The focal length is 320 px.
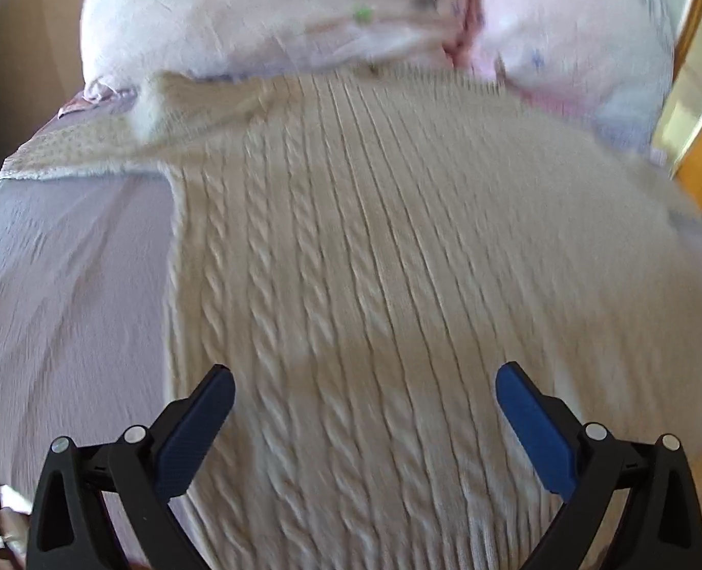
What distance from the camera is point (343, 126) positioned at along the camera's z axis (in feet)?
0.713

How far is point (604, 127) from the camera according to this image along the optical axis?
30.6cm

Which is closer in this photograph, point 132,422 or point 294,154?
point 132,422

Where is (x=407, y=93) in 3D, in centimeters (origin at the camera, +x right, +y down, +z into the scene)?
(5.3, -19.0, 26.8)

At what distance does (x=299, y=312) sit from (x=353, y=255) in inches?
1.60

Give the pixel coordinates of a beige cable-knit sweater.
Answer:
(393, 278)

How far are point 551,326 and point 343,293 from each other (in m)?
0.114

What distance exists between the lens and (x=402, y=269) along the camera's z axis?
15.6 cm

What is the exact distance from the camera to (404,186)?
0.622ft

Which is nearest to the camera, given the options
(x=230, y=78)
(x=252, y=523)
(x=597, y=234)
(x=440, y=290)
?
(x=252, y=523)

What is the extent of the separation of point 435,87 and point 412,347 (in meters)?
0.295

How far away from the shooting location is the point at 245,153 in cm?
18.9

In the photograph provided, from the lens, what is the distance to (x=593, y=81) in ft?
0.984

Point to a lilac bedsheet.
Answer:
(62,278)

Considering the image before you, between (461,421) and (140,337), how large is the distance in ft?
0.499

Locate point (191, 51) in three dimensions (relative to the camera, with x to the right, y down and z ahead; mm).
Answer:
(-173, -241, 230)

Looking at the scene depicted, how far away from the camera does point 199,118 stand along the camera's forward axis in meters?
0.205

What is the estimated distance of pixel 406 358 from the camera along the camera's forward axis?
0.432 feet

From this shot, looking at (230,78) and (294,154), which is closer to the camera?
(294,154)
